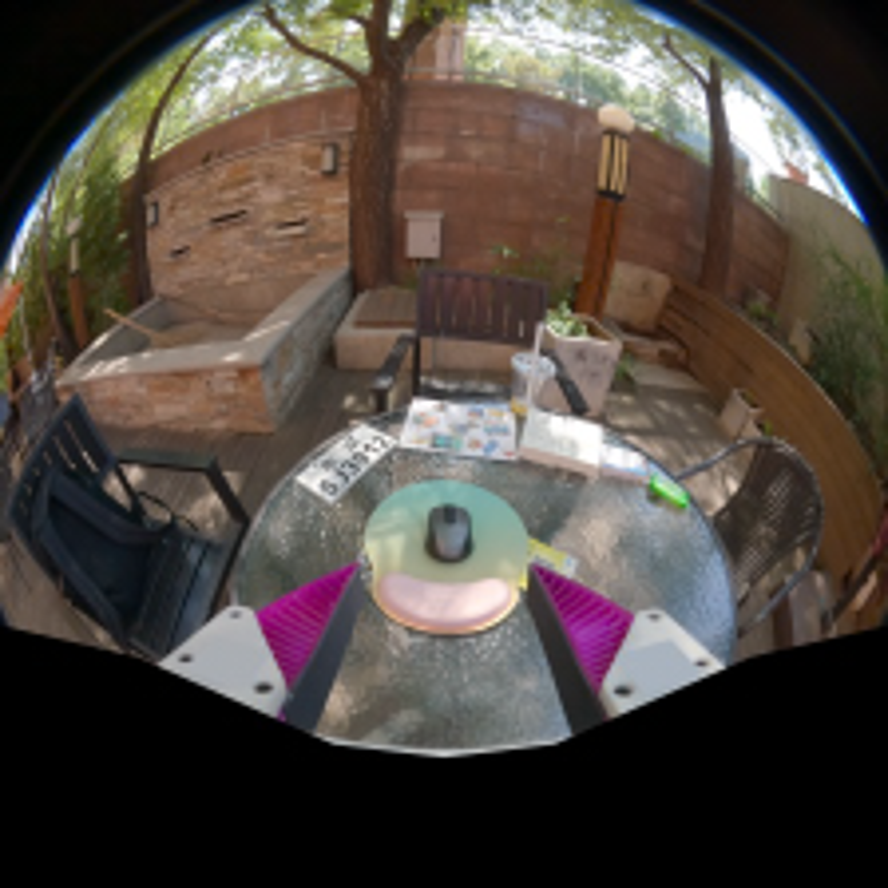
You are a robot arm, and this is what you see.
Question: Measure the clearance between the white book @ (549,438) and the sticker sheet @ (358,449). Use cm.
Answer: 22 cm.

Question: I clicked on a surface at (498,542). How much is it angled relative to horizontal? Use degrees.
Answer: 2 deg.

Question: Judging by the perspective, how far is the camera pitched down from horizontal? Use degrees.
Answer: 41 deg.

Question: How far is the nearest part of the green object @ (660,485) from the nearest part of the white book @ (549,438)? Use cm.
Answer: 11 cm.

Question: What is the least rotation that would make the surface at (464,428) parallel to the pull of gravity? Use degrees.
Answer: 90 deg.

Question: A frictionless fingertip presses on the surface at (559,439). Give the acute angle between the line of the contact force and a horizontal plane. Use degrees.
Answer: 88 deg.

